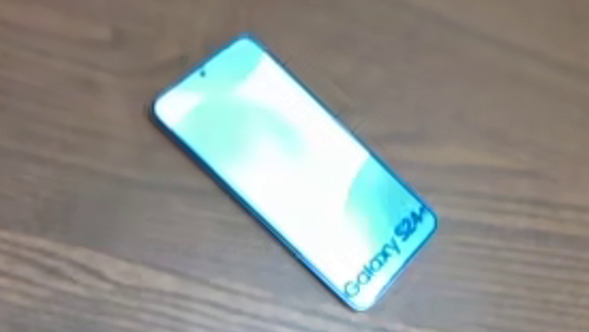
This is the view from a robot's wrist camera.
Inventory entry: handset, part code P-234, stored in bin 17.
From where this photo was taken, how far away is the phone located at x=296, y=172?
15.3 inches
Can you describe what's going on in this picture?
A phone with a pale teal and white screen lies at an angle on a brown surface with a wood grain. The words "Galaxy S24+" appear near one end of it. The picture is a little blurry, and nothing else stands out around it.
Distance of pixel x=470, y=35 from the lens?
18.2 inches
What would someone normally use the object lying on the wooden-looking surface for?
It looks like a smartphone, which is normally used for calls, messages and apps.
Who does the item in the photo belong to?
I can't tell from the photo.
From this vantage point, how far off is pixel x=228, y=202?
15.1 inches
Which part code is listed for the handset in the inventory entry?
The part code listed for the handset is P-234.
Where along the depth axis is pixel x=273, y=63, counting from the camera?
16.1 inches
